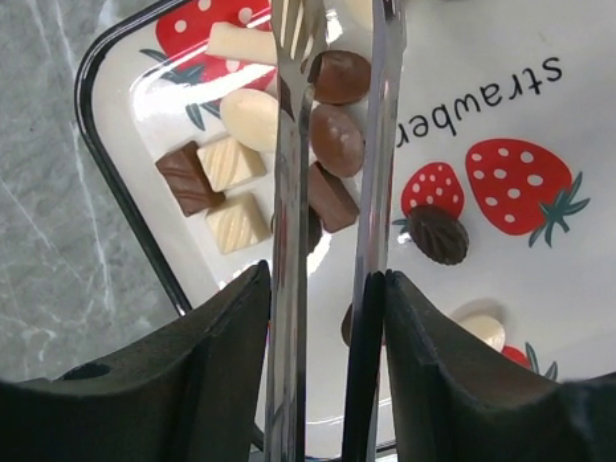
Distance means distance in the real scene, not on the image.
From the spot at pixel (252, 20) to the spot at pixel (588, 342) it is 24.1 cm.
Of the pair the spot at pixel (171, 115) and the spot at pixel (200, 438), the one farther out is the spot at pixel (171, 115).
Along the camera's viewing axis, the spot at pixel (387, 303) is 13.1 cm out.
